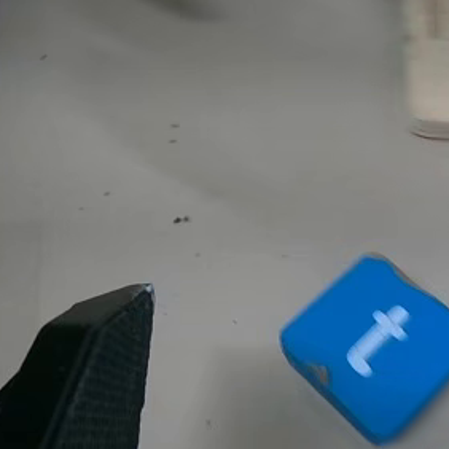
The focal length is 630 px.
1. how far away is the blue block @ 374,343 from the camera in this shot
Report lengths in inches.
I'd say 5.0 in.
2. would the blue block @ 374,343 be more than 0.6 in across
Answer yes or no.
Yes.
